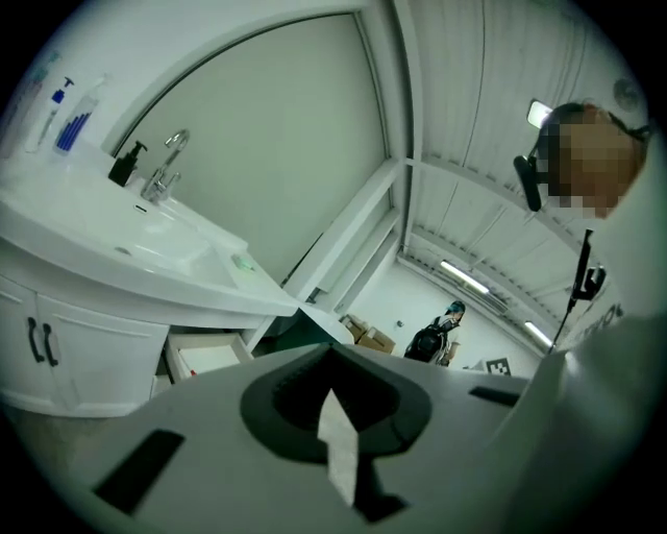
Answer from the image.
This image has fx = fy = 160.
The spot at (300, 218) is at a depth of 128 centimeters.
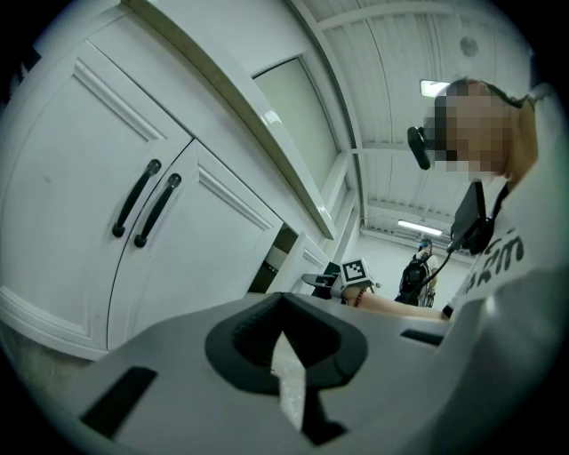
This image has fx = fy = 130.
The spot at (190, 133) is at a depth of 16 centimeters.
